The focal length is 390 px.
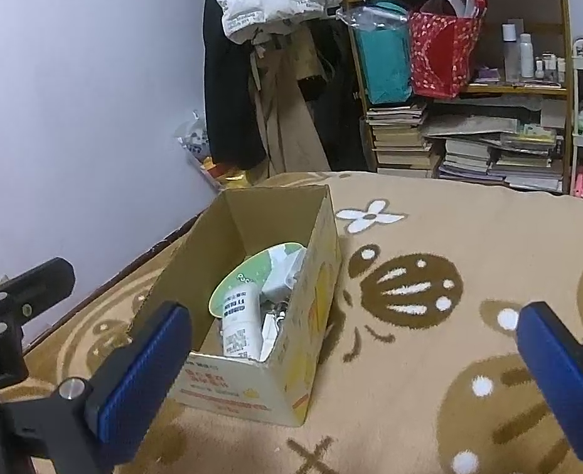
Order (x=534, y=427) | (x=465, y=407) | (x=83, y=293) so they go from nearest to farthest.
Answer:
(x=534, y=427) < (x=465, y=407) < (x=83, y=293)

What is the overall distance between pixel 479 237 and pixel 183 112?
1.22 m

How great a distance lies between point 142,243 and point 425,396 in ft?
4.19

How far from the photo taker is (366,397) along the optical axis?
326mm

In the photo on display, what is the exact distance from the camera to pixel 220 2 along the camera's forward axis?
0.89 meters

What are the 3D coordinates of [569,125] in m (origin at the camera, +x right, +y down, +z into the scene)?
(0.792, -0.307, 0.867)

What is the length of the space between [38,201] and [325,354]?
3.663 feet

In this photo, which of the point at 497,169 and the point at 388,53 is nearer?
the point at 388,53

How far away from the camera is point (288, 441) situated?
311 millimetres

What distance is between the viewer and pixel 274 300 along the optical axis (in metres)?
0.43

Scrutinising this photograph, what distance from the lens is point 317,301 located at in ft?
1.25

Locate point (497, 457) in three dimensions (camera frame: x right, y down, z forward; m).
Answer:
(0.150, 0.180, 0.237)

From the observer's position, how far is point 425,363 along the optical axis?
13.26 inches

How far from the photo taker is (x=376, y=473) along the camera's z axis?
26.2 cm

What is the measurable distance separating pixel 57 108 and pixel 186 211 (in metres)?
0.65

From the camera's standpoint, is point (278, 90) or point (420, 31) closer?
point (420, 31)

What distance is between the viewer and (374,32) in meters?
1.00

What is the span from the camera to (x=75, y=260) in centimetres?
119.7

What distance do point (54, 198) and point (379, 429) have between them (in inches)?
47.38

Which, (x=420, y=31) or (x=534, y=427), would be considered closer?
(x=534, y=427)

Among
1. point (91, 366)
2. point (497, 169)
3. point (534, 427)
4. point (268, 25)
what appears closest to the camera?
point (534, 427)

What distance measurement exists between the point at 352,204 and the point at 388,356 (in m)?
0.31

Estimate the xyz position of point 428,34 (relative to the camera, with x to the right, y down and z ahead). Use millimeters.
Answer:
(367, -556, 912)
